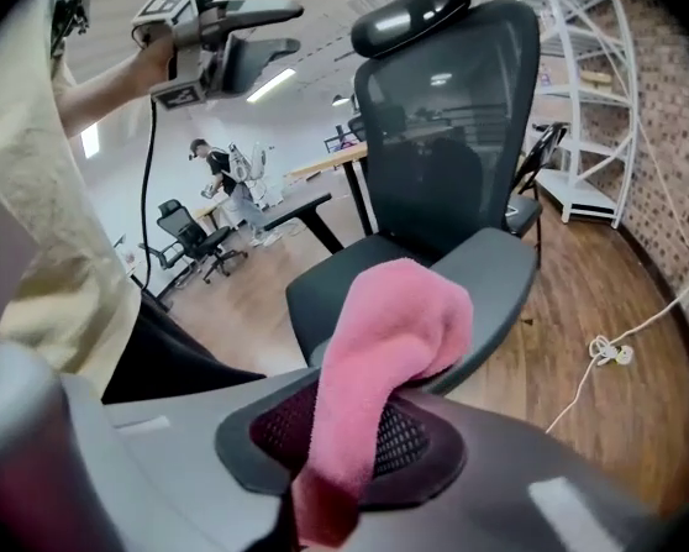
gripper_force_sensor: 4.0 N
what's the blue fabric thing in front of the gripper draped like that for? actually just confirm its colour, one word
Pink
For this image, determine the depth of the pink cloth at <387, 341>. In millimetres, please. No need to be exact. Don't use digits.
Seventy-seven millimetres
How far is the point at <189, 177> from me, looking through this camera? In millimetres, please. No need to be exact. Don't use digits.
Two thousand seven hundred seven millimetres
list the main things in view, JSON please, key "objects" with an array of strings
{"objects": ["pink cloth", "black mesh office chairs", "person in a black top", "hand holding a gripper device", "wooden-topped table", "white metal shelving", "brick wall", "white cable", "wood floor"]}
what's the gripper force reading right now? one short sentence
The gripper force sensor reads 4.0 N.
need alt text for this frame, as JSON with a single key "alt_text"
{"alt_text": "Wide-angle wrist camera view of an office with a mesh-back chair, a wooden floor and people handling equipment"}
